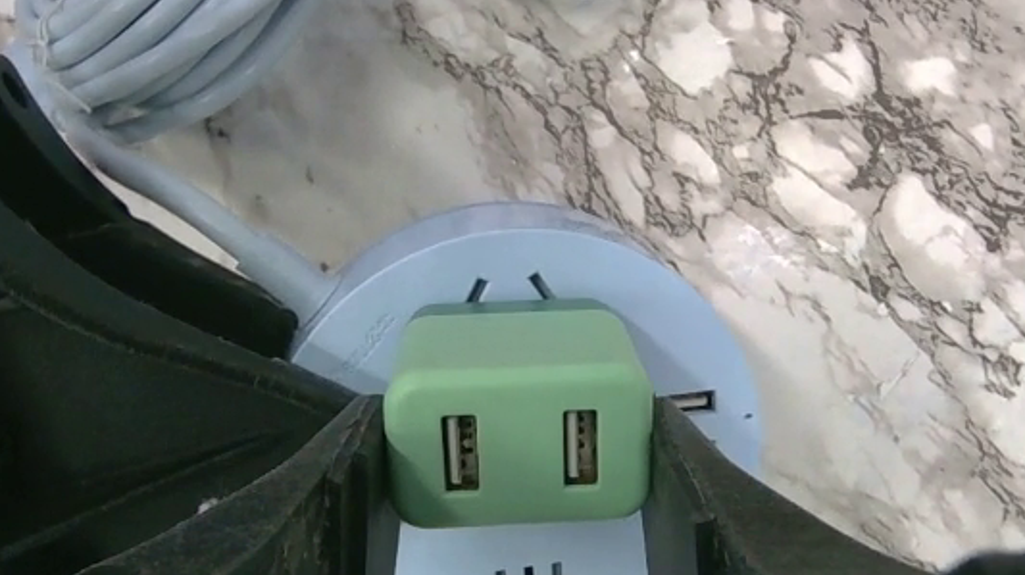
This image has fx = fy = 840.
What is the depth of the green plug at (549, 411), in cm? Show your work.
Real size: about 3.9 cm
Endpoints: (385, 418), (652, 407)
Size in pixels = sqrt((652 - 385)^2 + (418 - 407)^2) = 267 px
Depth = focal length * real size / size in pixels = 840 * 3.9 / 267 = 12.3 cm
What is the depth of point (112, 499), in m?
0.14
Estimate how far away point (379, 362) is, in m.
0.17
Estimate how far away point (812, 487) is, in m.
0.25
